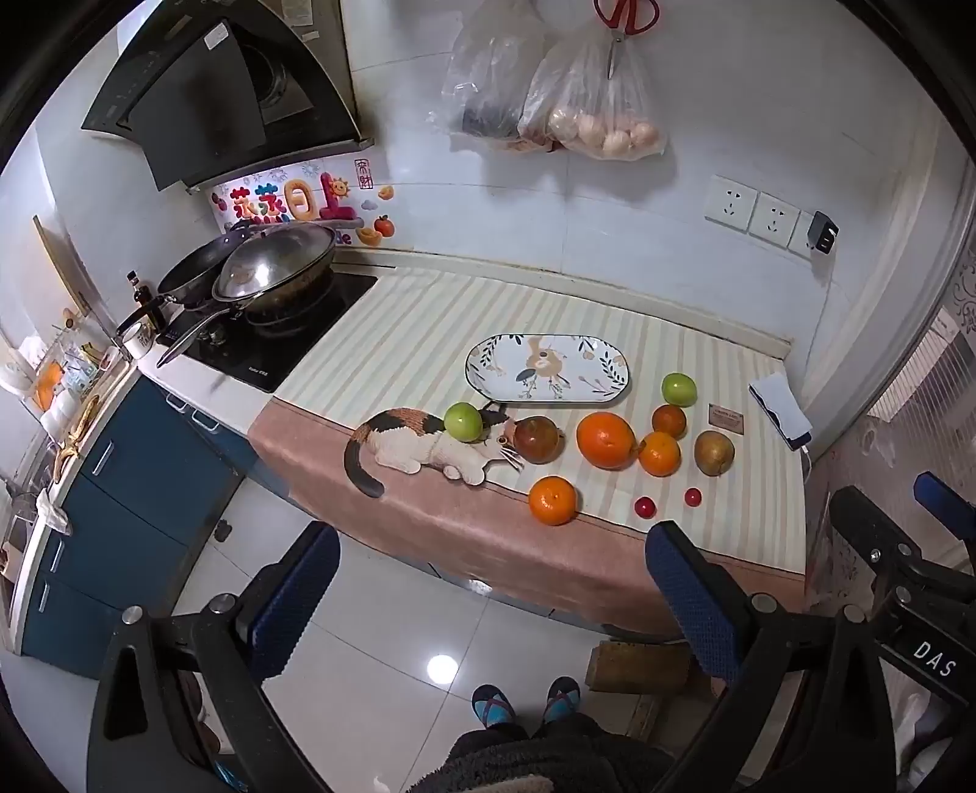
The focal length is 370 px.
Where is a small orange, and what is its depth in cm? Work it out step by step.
Position in the image: (550, 496)
Edges: (552, 476), (552, 525)
Size in pixels = 525 - 476 = 49 px
Physical size ~ 6.4 cm
Depth = focal length * physical size / size in pixels = 370 * 6.4 / 49 = 48.3 cm
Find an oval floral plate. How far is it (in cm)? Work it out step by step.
Position in the image: (506, 367)
Edges: (465, 368), (627, 368)
Size in pixels = 627 - 465 = 162 px
Physical size ~ 27.8 cm
Depth = focal length * physical size / size in pixels = 370 * 27.8 / 162 = 63.5 cm
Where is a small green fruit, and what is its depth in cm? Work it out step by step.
Position in the image: (462, 419)
Edges: (449, 408), (478, 437)
Size in pixels = sqrt((478 - 449)**2 + (437 - 408)**2) = 41 px
Physical size ~ 6.0 cm
Depth = focal length * physical size / size in pixels = 370 * 6.0 / 41 = 54.1 cm
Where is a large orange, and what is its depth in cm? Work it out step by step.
Position in the image: (604, 438)
Edges: (606, 412), (606, 469)
Size in pixels = 469 - 412 = 57 px
Physical size ~ 7.9 cm
Depth = focal length * physical size / size in pixels = 370 * 7.9 / 57 = 51.3 cm
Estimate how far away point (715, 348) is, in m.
0.674
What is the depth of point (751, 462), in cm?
51.0
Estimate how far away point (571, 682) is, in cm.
91.6
